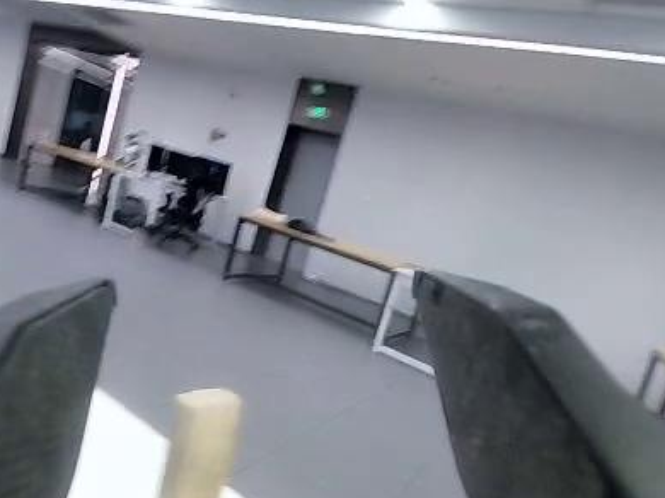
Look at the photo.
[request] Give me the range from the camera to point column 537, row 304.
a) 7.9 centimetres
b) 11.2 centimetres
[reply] a
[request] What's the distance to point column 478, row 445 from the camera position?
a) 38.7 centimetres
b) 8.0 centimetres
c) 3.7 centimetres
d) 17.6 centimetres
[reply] b
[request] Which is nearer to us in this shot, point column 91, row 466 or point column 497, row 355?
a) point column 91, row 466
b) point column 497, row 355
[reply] b
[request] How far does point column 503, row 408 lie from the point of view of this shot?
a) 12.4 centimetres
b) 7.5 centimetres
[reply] b
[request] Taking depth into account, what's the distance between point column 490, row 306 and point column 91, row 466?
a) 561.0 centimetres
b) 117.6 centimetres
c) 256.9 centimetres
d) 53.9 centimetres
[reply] d
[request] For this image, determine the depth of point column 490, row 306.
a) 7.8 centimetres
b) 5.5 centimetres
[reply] a
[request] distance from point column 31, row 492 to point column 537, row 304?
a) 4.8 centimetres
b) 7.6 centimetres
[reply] b
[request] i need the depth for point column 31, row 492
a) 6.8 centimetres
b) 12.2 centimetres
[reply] a
